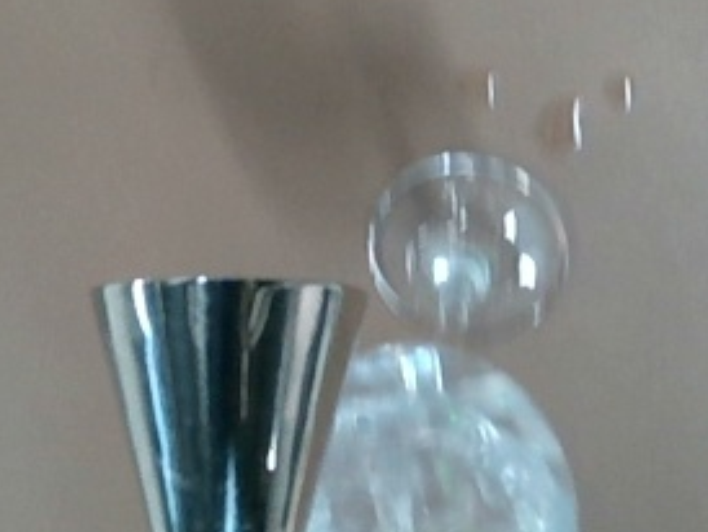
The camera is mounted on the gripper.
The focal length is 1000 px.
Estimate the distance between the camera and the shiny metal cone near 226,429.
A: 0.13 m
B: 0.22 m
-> A
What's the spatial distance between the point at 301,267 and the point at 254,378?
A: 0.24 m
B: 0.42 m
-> A
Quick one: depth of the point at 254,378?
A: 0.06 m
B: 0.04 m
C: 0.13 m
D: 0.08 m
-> C
